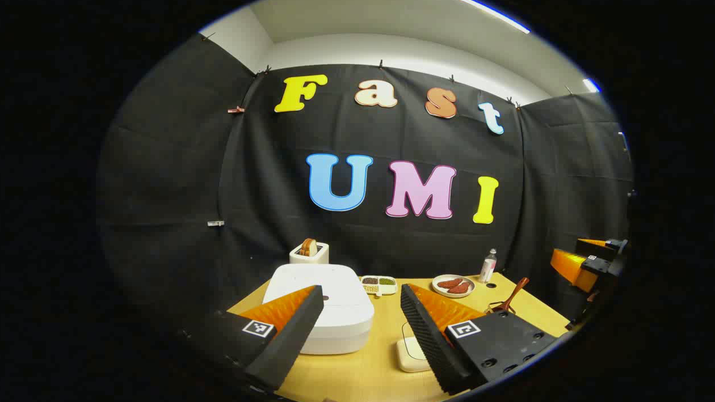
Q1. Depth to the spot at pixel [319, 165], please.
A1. 85.5cm.

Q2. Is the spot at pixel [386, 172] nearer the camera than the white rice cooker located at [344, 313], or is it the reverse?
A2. The white rice cooker located at [344, 313].

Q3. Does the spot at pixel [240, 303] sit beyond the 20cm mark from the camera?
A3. Yes.

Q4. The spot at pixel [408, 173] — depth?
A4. 83.9cm.

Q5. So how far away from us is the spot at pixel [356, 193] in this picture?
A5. 85.9cm.

